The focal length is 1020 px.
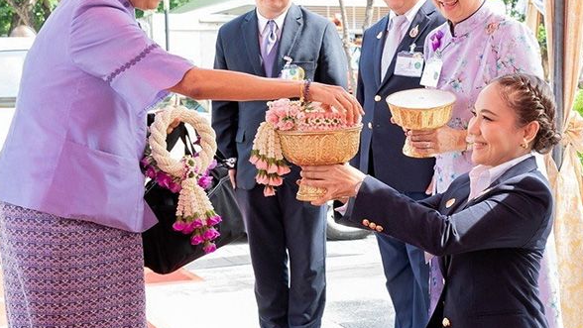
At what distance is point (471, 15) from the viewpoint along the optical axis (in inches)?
146

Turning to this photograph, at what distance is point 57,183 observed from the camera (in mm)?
2658

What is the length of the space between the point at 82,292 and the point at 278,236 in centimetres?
217

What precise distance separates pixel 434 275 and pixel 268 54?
1.95 m

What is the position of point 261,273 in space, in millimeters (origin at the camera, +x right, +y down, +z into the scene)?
(-144, 525, 4849)

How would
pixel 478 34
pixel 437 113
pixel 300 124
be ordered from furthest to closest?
pixel 478 34
pixel 437 113
pixel 300 124

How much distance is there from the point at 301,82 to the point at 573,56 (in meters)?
2.11

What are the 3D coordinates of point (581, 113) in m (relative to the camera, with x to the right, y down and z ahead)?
(1.39, -0.24, 4.87)

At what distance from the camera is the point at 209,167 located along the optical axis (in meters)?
3.00

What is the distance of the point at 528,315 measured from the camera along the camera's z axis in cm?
271

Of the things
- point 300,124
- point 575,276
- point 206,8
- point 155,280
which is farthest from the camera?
point 206,8

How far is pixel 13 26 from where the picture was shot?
25.9 m

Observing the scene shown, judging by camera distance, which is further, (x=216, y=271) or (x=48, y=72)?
(x=216, y=271)

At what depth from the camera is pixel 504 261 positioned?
271 cm

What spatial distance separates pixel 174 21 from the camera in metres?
33.1

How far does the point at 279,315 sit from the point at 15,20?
73.3 ft

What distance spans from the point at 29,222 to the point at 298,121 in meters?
0.83

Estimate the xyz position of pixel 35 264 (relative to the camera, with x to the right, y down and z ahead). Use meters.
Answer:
(-0.68, 0.27, 2.72)

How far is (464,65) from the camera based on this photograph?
3638 mm

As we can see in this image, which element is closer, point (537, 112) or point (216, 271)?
point (537, 112)

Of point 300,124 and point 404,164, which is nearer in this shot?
point 300,124

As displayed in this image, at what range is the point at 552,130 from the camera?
2.82 m

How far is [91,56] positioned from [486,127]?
1062 millimetres
